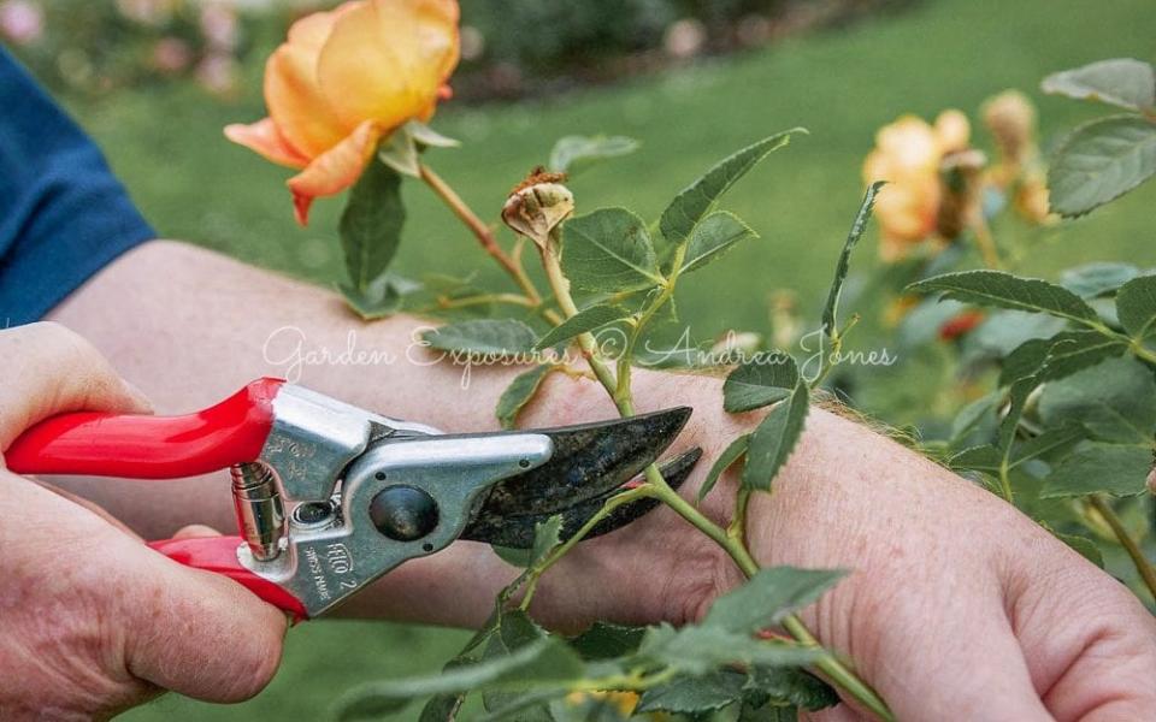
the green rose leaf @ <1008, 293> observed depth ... 473 mm.
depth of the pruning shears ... 510 mm.
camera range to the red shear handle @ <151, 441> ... 512 mm.
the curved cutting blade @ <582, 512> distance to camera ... 508 mm.
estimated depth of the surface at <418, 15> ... 555 mm.
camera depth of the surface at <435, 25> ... 556 mm.
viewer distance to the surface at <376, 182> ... 571 mm.
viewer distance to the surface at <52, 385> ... 508 mm.
